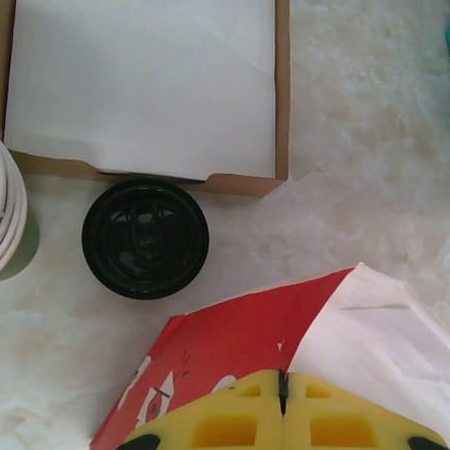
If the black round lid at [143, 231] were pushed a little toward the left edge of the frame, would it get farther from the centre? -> yes
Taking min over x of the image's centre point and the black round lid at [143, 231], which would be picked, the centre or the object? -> the object
